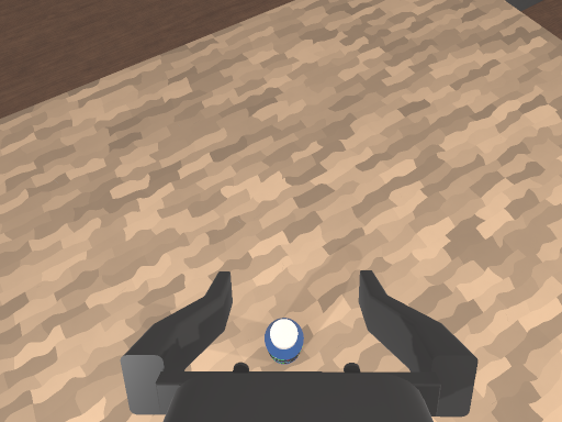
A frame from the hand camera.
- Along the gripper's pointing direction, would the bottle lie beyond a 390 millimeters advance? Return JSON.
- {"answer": false}
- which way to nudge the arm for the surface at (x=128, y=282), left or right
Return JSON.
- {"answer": "left"}
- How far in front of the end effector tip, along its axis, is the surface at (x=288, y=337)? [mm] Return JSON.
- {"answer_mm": 167}
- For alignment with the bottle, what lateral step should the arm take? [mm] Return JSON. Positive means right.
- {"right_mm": -9}
